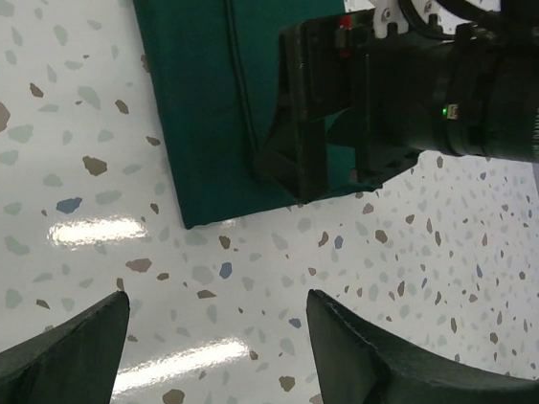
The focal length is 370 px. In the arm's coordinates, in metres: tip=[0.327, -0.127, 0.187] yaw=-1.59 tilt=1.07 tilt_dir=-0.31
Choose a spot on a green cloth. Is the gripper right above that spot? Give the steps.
Green cloth: pixel (210, 48)
Going straight down, the gripper lands at: (126, 292)
Error right in the image ≈ 0.061 m
Error up in the image ≈ 0.223 m
Image right, in the arm's axes = (cos(yaw), sin(yaw)) = (cos(-1.59), sin(-1.59)) = (-0.019, -1.000)
Image up, in the arm's axes = (-sin(yaw), cos(yaw)) = (1.000, -0.019)
Move = error right × image right + error up × image up = 0.061 × (-0.019, -1.000) + 0.223 × (1.000, -0.019) = (0.222, -0.065) m
Goal = tip + move = (0.327, -0.127) + (0.222, -0.065) = (0.549, -0.192) m
Length of the move = √(0.222² + (-0.065)²) = 0.231 m
Lined up (within 0.02 m)? 0.231 ≥ 0.02, so no
